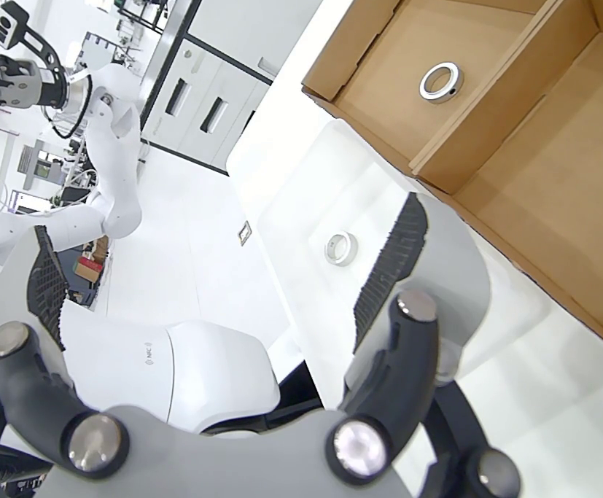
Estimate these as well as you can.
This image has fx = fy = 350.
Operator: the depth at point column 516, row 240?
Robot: 0.360 m.
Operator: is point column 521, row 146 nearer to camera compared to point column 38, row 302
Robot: No.
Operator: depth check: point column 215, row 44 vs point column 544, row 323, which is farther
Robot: Point column 215, row 44.
